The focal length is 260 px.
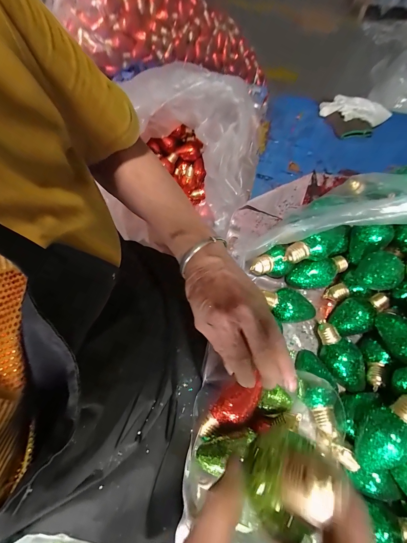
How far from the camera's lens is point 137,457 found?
1.060 ft

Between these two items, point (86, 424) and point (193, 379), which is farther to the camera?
point (193, 379)

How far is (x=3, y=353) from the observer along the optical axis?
5.34 inches

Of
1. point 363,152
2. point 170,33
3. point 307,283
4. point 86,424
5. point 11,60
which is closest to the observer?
point 11,60

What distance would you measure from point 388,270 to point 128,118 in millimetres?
351

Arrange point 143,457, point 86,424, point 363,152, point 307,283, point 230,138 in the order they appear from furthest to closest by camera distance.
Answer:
point 230,138 → point 363,152 → point 307,283 → point 143,457 → point 86,424

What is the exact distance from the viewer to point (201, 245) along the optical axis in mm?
261

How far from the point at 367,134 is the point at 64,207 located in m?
0.66

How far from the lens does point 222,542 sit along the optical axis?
0.434 feet

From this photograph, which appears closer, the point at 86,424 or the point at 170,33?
the point at 86,424

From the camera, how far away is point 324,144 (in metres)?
0.55

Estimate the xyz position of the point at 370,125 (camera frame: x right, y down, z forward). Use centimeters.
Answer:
(37.2, -32.5, 58.1)

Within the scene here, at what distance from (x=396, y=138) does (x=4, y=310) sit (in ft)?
2.35

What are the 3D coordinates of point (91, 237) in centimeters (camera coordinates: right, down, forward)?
(-7.5, -2.2, 17.4)

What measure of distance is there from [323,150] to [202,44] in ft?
3.38

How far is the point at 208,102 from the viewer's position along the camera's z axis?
0.61m

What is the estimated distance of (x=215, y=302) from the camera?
221mm

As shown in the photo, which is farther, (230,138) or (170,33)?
(170,33)

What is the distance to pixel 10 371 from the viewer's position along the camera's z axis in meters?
0.14

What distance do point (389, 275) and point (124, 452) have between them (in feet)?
1.29

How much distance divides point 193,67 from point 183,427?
0.73 metres

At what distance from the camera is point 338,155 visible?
0.54 meters

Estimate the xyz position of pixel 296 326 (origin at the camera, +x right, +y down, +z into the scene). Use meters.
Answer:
(0.147, 0.087, 0.412)
